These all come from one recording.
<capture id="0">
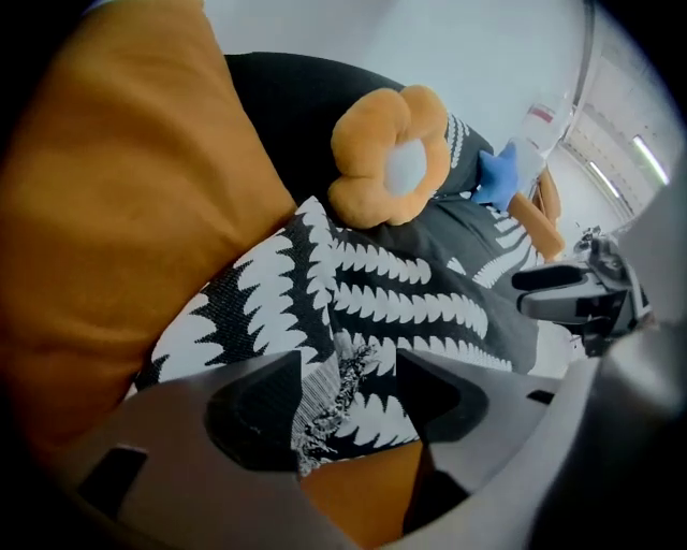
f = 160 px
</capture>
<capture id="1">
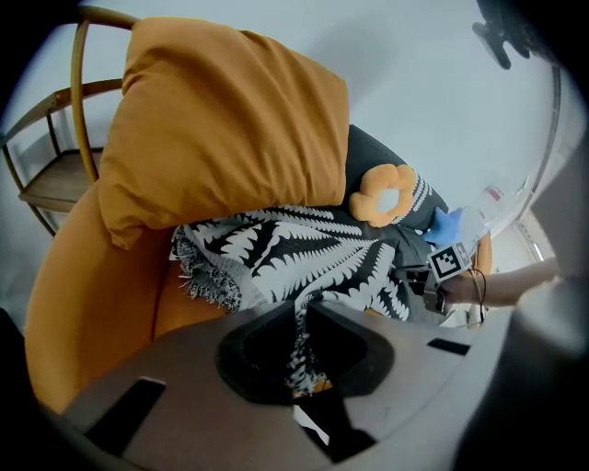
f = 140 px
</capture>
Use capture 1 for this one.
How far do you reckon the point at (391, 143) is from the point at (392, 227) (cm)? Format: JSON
{"value_cm": 40.7}

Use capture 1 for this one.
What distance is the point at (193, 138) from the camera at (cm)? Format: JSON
{"value_cm": 11.4}

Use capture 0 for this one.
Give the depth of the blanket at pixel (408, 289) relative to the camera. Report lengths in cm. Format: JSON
{"value_cm": 21.1}

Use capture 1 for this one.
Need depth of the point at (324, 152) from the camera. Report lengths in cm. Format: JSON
{"value_cm": 25.9}

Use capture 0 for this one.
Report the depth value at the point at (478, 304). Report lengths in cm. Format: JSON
{"value_cm": 19.7}

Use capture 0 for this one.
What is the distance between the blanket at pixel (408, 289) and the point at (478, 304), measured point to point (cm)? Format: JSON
{"value_cm": 11.2}

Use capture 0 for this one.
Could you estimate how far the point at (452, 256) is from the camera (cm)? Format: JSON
{"value_cm": 32.3}

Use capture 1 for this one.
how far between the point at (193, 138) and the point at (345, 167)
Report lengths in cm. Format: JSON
{"value_cm": 42.5}

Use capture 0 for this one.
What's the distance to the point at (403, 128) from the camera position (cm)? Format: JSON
{"value_cm": 18.8}

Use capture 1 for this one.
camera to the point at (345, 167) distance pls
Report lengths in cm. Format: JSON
{"value_cm": 41.8}

